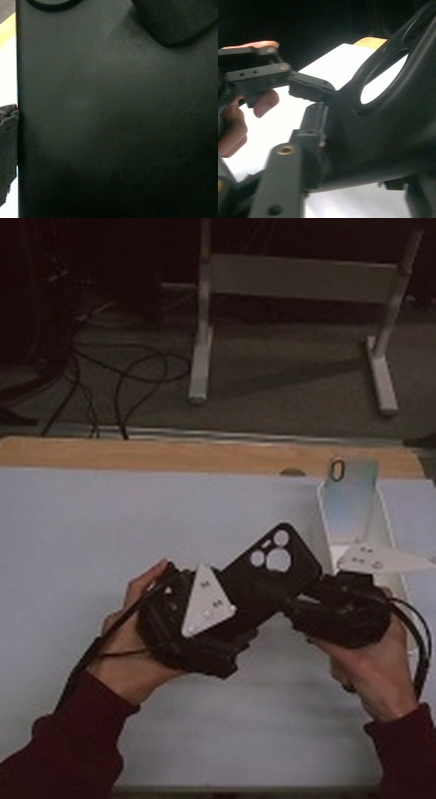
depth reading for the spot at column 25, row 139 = 8.9 cm
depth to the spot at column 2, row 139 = 8.0 cm
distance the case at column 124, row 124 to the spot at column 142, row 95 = 1.1 cm
